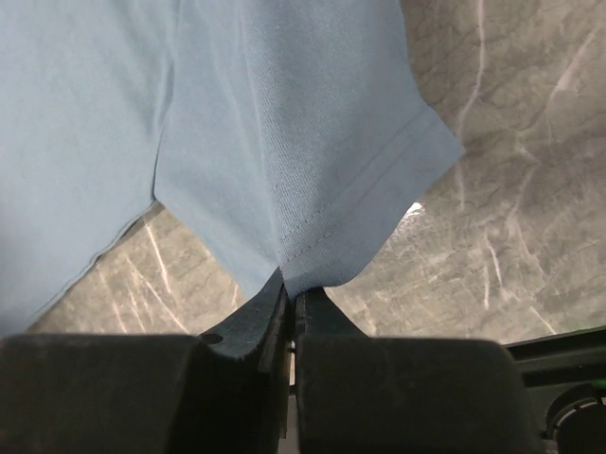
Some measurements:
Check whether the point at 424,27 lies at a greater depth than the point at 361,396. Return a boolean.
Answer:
True
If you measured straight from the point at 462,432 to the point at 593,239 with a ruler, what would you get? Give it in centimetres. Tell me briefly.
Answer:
About 16.9 cm.
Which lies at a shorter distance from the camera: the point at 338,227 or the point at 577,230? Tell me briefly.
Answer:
It looks like the point at 338,227 is nearer.
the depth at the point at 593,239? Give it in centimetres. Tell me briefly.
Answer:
Roughly 15.8 cm from the viewpoint.
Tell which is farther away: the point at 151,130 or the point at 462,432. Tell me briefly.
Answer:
The point at 151,130.
